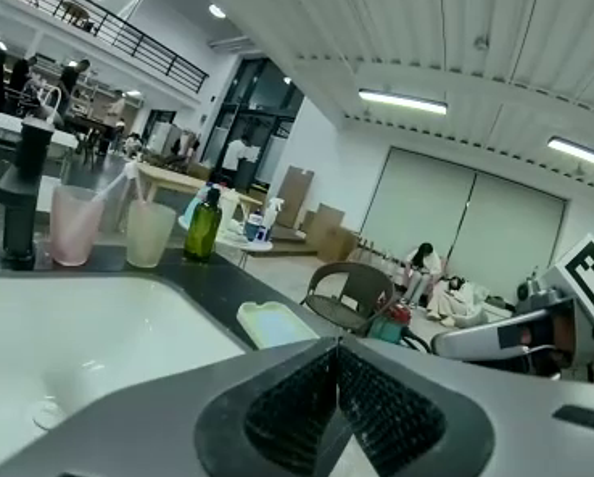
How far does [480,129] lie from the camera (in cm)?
278.9

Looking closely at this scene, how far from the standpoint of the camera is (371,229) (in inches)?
178.36

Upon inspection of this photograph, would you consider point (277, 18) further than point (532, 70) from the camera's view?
Yes

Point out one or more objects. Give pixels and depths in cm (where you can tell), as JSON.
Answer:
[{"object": "green bottle", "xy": [203, 226], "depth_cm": 49.4}, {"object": "dish", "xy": [279, 323], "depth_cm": 35.8}, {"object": "dark faucet", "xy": [16, 213]}]

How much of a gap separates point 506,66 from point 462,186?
2560mm

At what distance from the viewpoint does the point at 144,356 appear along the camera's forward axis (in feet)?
0.75

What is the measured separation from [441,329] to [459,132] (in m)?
3.11

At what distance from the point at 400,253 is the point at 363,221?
3.073 feet

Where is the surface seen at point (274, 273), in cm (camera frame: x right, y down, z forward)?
(-28.2, 43.1, 303.0)

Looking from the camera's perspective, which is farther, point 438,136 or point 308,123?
point 308,123

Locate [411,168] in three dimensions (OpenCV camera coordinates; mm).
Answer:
(2178, -1337, 4179)

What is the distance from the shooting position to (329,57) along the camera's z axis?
2758mm

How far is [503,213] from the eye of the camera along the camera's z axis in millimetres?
3284

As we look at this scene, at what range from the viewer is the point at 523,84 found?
1.51 meters

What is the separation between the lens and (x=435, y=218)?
3947 mm

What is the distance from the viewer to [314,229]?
4804mm

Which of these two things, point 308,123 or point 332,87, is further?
point 308,123

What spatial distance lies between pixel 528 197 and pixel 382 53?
3.46 m
